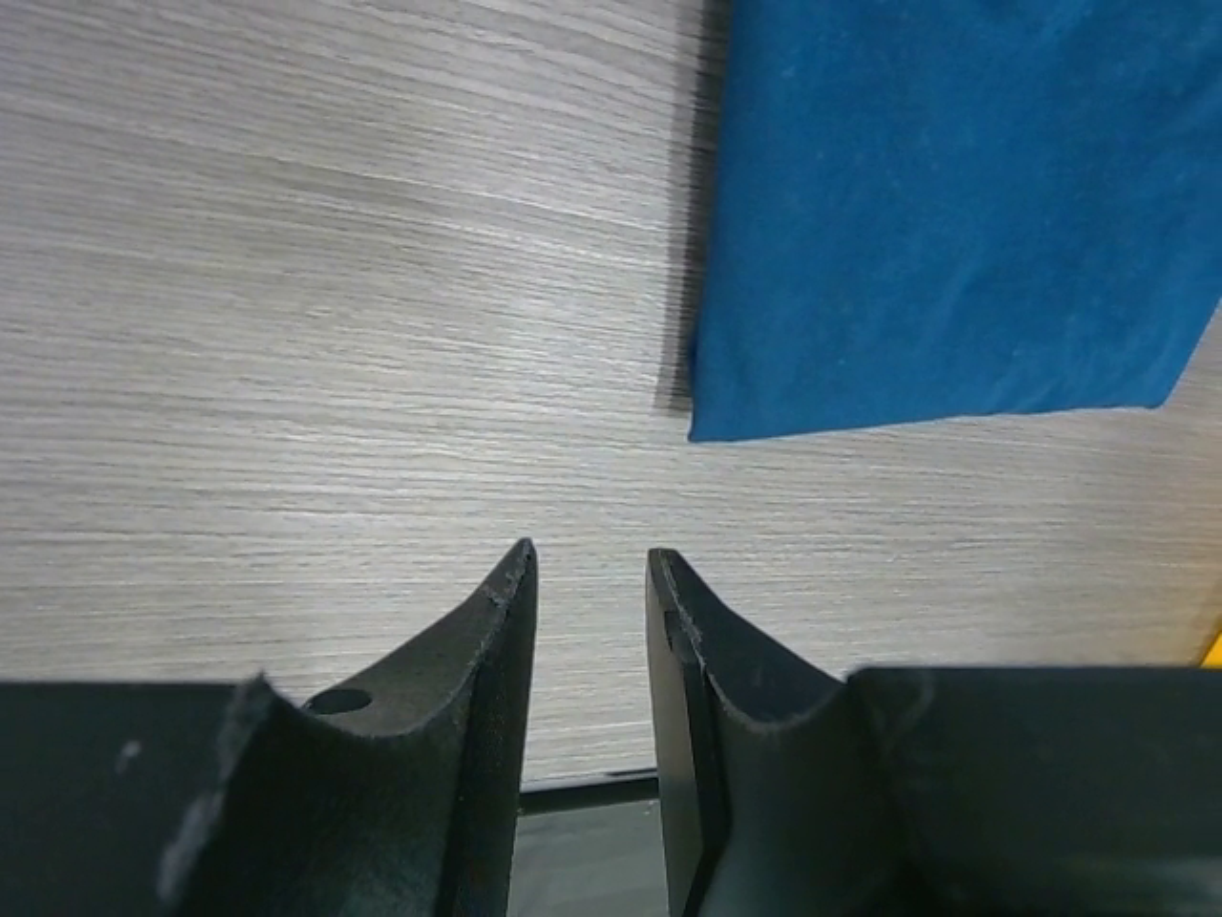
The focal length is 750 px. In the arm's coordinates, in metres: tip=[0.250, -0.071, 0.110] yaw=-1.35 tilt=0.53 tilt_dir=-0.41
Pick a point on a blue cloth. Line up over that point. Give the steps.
Blue cloth: pixel (969, 190)
Spot straight below the gripper: (492, 387)
Gap right in the image ~ 0.154 m
Gap up in the image ~ 0.056 m
Image right, in the arm's axes = (cos(yaw), sin(yaw)) = (cos(-1.35), sin(-1.35)) = (0.219, -0.976)
Image up, in the arm's axes = (-sin(yaw), cos(yaw)) = (0.976, 0.219)
Move = gap right * image right + gap up * image up = 0.154 * (0.219, -0.976) + 0.056 * (0.976, 0.219) = (0.088, -0.138) m
New position = tip + move = (0.250, -0.071) + (0.088, -0.138) = (0.338, -0.209) m
Length of the move = sqrt(0.088**2 + (-0.138)**2) = 0.164 m
Lined up already (within 0.02 m)? 0.164 >= 0.02, so no
